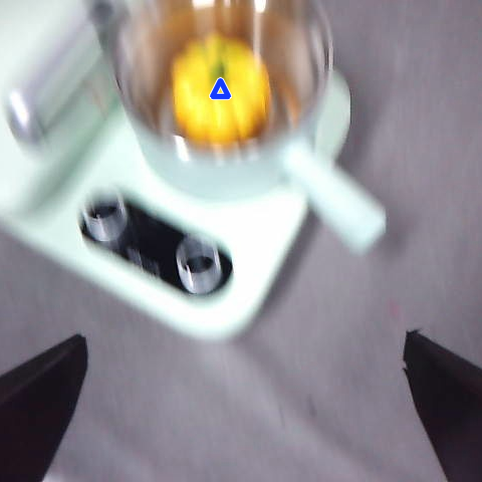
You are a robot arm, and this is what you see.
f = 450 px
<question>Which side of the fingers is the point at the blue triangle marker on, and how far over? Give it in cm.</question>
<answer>2.0cm to the left</answer>
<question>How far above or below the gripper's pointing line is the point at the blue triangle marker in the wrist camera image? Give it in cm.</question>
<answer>5.4cm up</answer>
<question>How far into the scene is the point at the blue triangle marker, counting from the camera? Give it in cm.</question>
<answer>35.6cm</answer>
